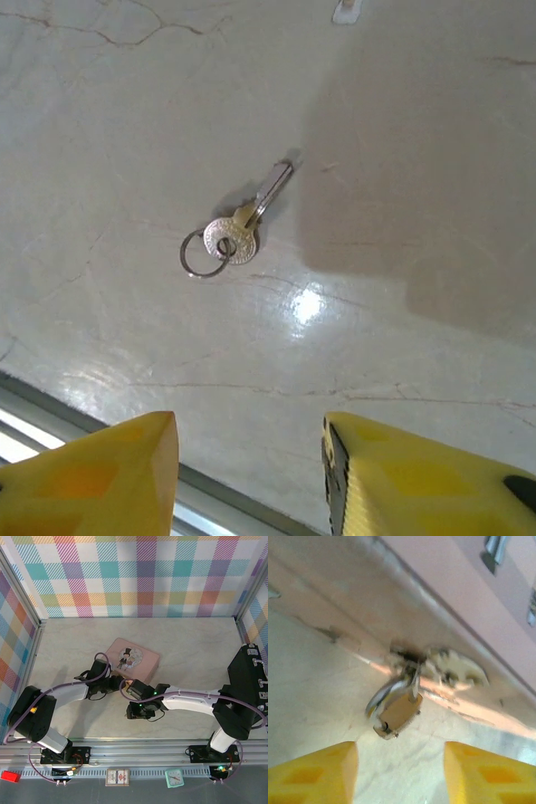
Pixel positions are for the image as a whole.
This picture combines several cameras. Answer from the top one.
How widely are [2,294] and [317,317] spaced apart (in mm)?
137

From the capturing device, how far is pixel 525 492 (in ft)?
0.20

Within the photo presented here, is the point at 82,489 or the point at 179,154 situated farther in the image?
the point at 179,154

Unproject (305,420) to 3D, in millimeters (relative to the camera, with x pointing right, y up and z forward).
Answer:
(12, -49, 141)

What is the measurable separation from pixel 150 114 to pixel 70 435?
15.5cm

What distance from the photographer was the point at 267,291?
12.9 cm

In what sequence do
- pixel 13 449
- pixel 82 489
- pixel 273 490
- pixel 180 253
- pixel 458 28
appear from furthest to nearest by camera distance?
pixel 13 449
pixel 273 490
pixel 180 253
pixel 458 28
pixel 82 489

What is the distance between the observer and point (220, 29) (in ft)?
0.35

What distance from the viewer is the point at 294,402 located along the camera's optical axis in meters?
0.14

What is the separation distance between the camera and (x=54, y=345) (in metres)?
0.18

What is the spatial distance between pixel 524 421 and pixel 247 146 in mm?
100

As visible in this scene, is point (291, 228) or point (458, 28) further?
point (291, 228)

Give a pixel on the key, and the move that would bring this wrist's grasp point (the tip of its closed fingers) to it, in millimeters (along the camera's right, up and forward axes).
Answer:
(249,212), offset (-1, 51, 28)

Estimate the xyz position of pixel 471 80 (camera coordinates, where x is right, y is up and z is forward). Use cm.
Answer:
(4.2, 3.9, 9.3)

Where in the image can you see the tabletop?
(426, 335)

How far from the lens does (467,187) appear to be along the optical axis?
0.329ft

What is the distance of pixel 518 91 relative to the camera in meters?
0.09

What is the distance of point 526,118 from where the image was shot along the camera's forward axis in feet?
0.30

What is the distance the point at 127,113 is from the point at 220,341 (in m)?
0.07
